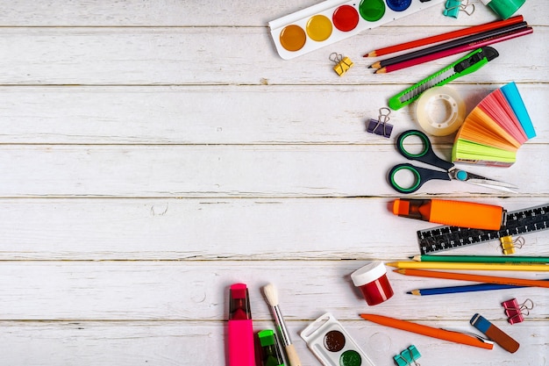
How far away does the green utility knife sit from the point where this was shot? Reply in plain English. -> The camera is 83.6 centimetres from the green utility knife.
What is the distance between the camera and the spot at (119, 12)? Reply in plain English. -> 85.1 centimetres or so.
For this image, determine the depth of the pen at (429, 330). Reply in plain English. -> Its depth is about 82.1 centimetres.
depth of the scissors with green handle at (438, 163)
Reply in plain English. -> It's roughly 83.2 centimetres from the lens.
